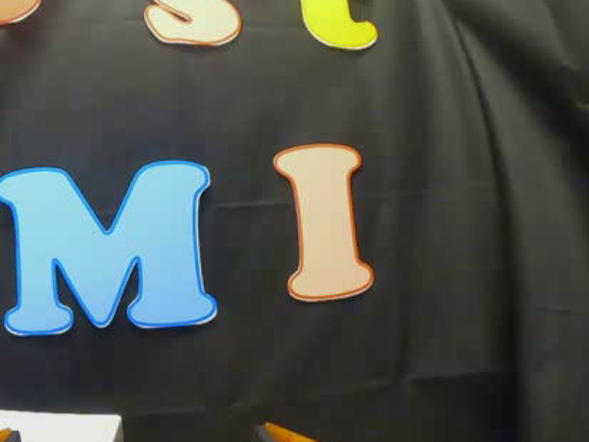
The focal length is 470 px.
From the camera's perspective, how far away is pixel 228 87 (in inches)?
28.45

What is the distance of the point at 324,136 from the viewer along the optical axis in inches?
30.29

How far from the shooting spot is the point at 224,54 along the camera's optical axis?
730mm

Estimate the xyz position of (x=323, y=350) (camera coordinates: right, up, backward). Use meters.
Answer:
(0.056, -0.235, -0.721)

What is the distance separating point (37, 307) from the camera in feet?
1.868

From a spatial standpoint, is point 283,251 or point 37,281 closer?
point 37,281

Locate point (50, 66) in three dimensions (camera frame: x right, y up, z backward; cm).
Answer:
(-37.2, 29.6, -61.7)

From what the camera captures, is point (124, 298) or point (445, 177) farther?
point (445, 177)

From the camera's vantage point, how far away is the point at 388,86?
828 millimetres

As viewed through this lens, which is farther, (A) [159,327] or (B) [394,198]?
(B) [394,198]

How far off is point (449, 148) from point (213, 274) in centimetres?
50.0

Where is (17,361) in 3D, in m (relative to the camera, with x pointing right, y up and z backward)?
(-0.397, -0.241, -0.548)

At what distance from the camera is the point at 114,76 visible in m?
0.655

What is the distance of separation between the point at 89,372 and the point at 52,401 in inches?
3.21

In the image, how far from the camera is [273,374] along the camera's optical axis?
68.8 centimetres

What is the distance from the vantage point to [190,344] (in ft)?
2.128

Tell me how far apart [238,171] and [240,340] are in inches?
11.70

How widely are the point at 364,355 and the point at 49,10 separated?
867 mm

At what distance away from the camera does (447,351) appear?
757 millimetres

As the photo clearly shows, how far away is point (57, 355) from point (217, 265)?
289 mm

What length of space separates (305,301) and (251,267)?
11.0cm
